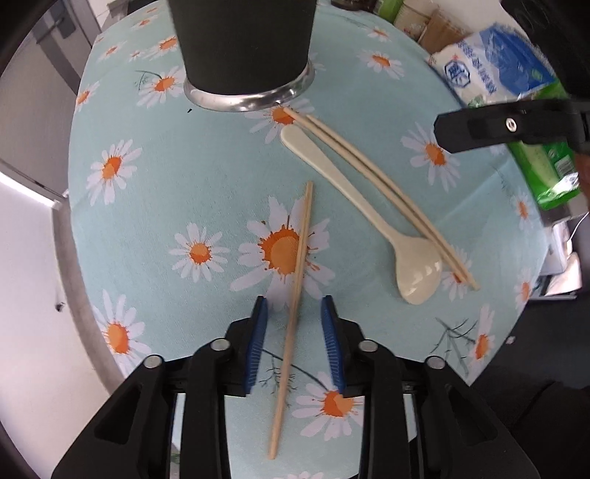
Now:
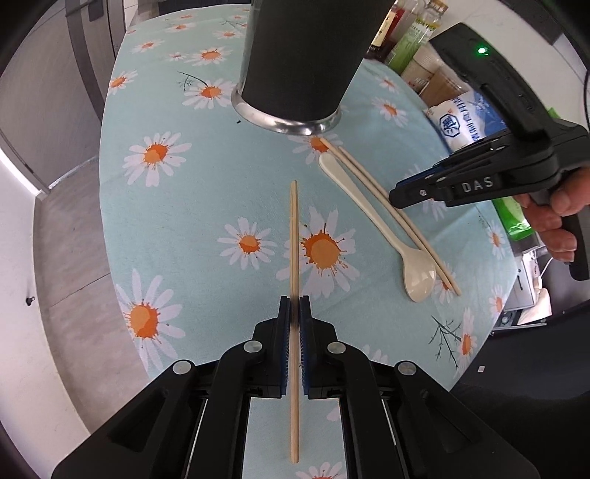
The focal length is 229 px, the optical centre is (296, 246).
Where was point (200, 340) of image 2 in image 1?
[165, 355]
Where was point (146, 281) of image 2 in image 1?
[114, 300]
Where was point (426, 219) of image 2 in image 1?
[431, 192]
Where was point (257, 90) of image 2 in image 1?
[198, 72]
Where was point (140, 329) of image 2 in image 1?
[117, 346]
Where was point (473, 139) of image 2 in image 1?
[488, 88]
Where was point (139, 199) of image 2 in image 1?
[101, 219]
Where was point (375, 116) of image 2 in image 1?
[360, 71]
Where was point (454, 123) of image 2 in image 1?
[463, 71]
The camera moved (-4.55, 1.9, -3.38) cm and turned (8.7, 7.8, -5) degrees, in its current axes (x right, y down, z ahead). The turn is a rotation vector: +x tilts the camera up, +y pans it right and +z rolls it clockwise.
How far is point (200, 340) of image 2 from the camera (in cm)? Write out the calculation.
Same point in image 1: (165, 355)
Lens distortion: too large to triangulate
Depth by eye ≈ 12.7 cm
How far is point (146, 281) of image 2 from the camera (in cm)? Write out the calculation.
Same point in image 1: (114, 300)
Lens distortion: too large to triangulate
Depth by eye ≈ 12.9 cm
